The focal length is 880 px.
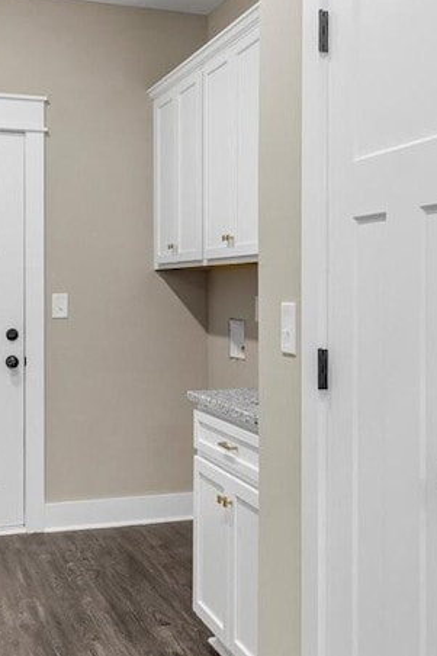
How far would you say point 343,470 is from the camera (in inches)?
71.3

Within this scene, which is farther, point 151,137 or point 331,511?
point 151,137

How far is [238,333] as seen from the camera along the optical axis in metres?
4.43

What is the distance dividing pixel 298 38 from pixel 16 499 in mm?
3211

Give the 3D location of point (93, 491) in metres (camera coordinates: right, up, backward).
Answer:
(-0.67, -0.87, -4.71)

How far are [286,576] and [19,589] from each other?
1.88 metres

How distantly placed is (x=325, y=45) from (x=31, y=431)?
317 centimetres

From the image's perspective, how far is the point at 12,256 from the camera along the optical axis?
4555 millimetres

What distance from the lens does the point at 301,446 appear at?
2010 millimetres

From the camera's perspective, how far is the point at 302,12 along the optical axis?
2.01 meters

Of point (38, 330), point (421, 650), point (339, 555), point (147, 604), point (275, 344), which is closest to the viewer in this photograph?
point (421, 650)

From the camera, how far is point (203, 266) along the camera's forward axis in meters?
4.19

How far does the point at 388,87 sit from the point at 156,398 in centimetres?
337

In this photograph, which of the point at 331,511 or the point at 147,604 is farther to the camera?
the point at 147,604

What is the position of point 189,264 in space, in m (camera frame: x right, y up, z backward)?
(-0.14, 0.30, -4.26)

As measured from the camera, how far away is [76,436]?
15.3 feet

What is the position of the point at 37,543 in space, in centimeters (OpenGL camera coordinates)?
(-89, -106, -435)

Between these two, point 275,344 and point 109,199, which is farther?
point 109,199

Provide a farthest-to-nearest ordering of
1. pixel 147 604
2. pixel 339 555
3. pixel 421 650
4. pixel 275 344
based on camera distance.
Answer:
pixel 147 604 > pixel 275 344 > pixel 339 555 > pixel 421 650

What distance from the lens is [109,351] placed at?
4.74 metres

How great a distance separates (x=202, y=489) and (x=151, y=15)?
2.89m

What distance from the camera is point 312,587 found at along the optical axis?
1916 millimetres

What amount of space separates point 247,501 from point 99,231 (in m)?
2.48
